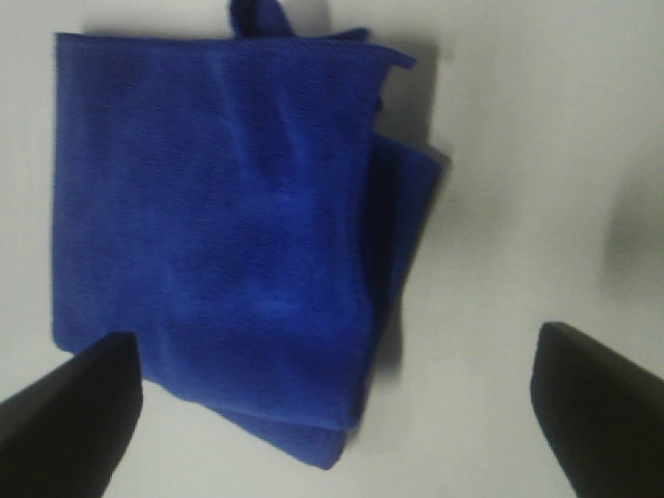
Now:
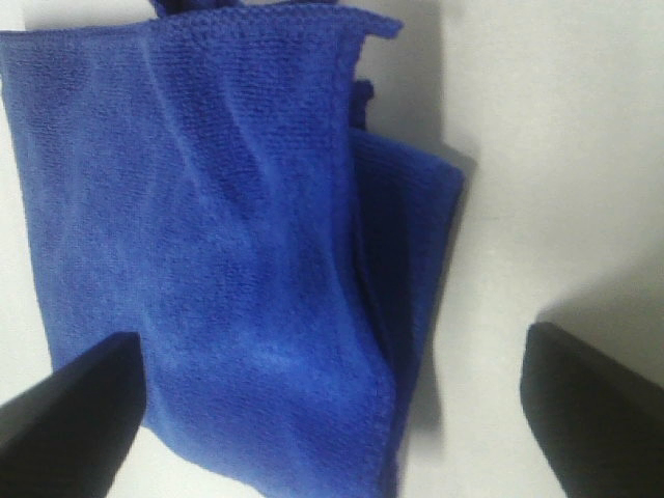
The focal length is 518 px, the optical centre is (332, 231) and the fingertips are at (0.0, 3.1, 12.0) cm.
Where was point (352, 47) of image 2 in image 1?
[381, 72]
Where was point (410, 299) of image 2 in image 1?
[392, 255]
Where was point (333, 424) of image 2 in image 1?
[320, 353]
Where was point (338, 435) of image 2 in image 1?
[325, 359]
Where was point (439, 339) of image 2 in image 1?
[407, 290]
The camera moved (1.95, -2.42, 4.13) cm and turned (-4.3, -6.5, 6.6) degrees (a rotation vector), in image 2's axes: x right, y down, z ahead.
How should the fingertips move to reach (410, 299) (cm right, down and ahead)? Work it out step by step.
Match in image 1: (392, 255)
Lens distortion: small
Without the rotation = (392, 255) rotated by (4.3, 6.5, -6.6) degrees = (453, 206)
Disparity in y = 206 − 299 = -93 px
Pixels from centre = 206 − 231 = -25 px
Depth = (focal length × move down − pixels from centre × move ahead) ÷ disparity = (518 × (-2.42) − (-25) × 4.13) ÷ (-93) = (-1253.56 − (-103.25)) ÷ (-93) = -1150.31 ÷ (-93) = 12.4 cm
Right of the camera = (x − centre x) × depth ÷ focal length = (410 − 332) × 12.4 ÷ 518 = 1.9 cm
Down from the camera = (y − centre y) × depth ÷ focal length = (299 − 231) × 12.4 ÷ 518 = 1.6 cm
Offset = (right, down, depth) − fingertips = (1.9, 1.6, 12.4) − (0.0, 3.1, 12.0) = (1.9, -1.5, 0.4) cm
Would closing now pinch that exact spot? maybe
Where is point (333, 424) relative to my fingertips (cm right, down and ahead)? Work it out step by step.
Match in image 1: (320, 353)
Lens distortion: small
Without the rotation = (320, 353) rotated by (4.3, 6.5, -6.6) degrees = (390, 310)
Disparity in y = 310 − 424 = -114 px
Pixels from centre = 310 − 231 = 79 px
Depth = (focal length × move down − pixels from centre × move ahead) ÷ disparity = (518 × (-2.42) − 79 × 4.13) ÷ (-114) = (-1253.56 − 326.27) ÷ (-114) = -1579.83 ÷ (-114) = 13.9 cm
Right of the camera = (x − centre x) × depth ÷ focal length = (333 − 332) × 13.9 ÷ 518 = 0.0 cm
Down from the camera = (y − centre y) × depth ÷ focal length = (424 − 231) × 13.9 ÷ 518 = 5.2 cm
Offset = (right, down, depth) − fingertips = (0.0, 5.2, 13.9) − (0.0, 3.1, 12.0) = (0.0, 2.1, 1.9) cm
Would closing now pinch that exact spot? no
